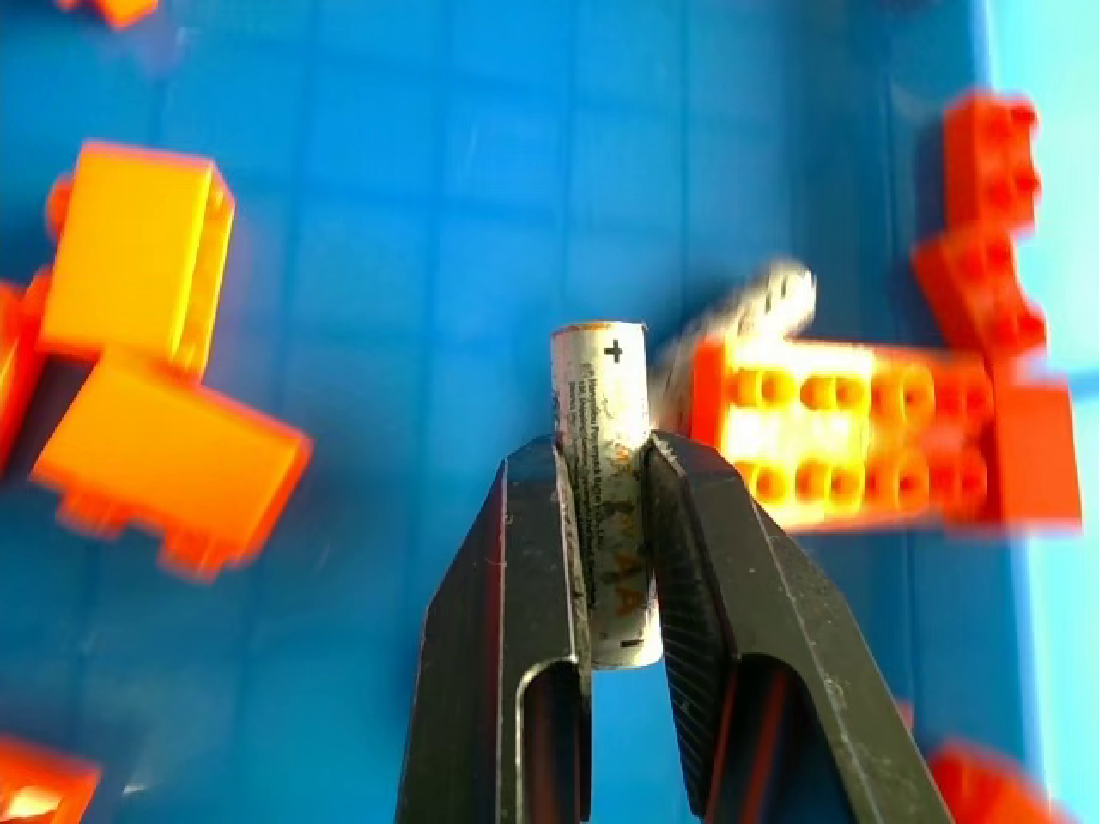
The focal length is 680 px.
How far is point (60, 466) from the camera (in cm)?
10.1
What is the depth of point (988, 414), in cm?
13.0
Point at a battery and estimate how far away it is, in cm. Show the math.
Position in the image: (601, 390)
Opposite edges: (595, 323), (618, 666)
Apparent size = √((618 - 595)² + (666 - 323)²) = 344 px
Real size ≈ 4.8 cm
Depth = focal length · real size / apparent size = 680 · 4.8 / 344 = 9.5 cm
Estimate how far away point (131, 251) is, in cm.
10.7
